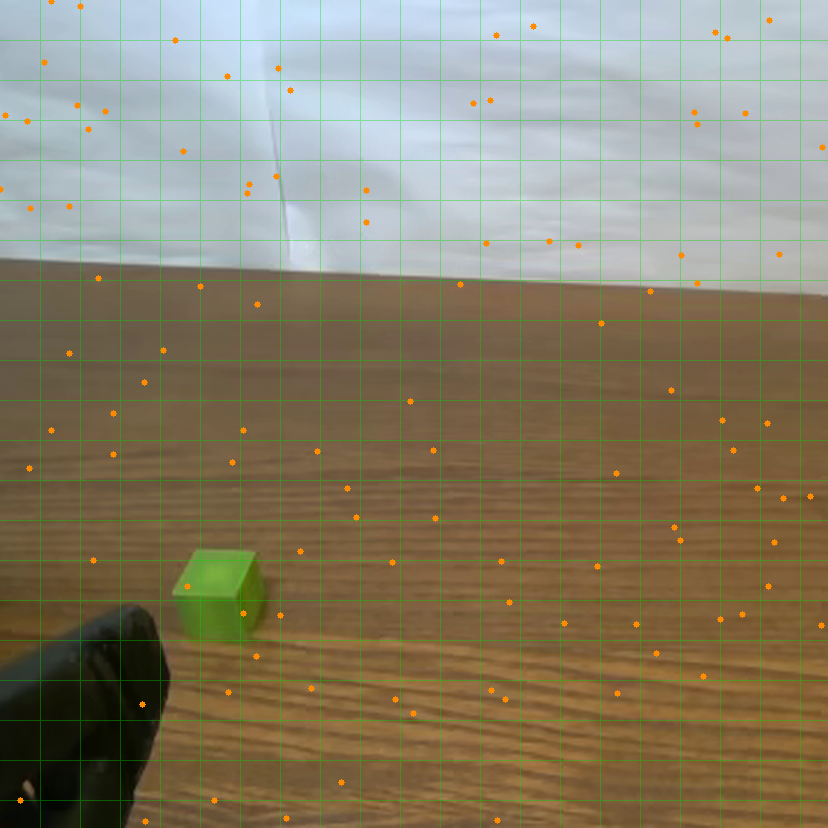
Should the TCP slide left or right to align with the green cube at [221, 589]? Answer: left
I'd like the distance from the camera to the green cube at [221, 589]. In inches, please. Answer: 11.7 inches
